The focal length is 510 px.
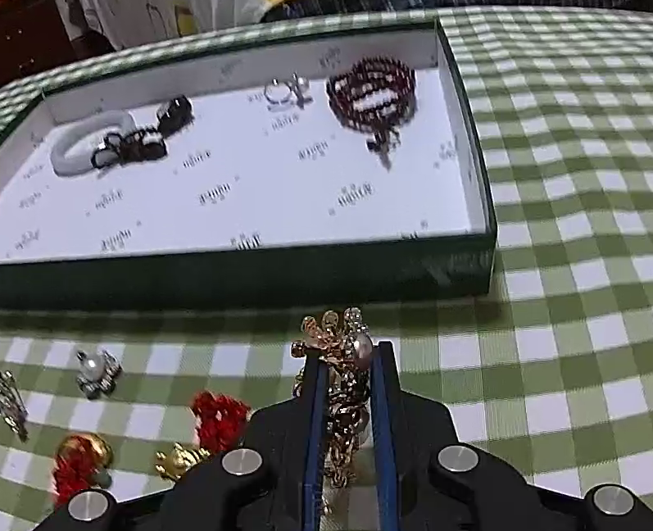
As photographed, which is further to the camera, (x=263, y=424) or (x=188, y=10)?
(x=188, y=10)

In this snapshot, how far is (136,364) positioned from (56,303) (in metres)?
0.062

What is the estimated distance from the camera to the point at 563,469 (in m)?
0.137

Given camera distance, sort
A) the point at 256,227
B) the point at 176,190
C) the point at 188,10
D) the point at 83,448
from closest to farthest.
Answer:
the point at 83,448 < the point at 256,227 < the point at 176,190 < the point at 188,10

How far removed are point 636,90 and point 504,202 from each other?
161 millimetres

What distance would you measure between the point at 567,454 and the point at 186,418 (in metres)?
0.133

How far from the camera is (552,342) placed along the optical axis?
6.70 inches

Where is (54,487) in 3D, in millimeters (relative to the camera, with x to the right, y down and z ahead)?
(-106, 87, 160)

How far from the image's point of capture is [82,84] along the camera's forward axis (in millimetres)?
359

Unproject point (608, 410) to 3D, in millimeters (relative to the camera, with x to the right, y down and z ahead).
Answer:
(95, 51, 146)

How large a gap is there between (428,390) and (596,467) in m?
0.064

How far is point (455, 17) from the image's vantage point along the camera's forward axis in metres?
0.438

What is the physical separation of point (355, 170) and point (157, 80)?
0.195 metres

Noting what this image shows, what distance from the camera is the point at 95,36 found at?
81.91 inches

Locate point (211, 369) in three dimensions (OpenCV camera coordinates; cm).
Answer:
(-4.5, 4.1, 18.9)

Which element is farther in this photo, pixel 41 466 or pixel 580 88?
pixel 580 88

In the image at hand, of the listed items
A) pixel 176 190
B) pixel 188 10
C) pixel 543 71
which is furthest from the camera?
pixel 188 10

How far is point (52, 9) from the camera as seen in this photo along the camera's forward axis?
1.722 meters

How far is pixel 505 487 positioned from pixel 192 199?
9.16 inches

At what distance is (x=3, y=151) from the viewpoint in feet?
1.061

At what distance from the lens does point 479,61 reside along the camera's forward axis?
33.7cm

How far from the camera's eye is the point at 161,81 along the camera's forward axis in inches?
13.86
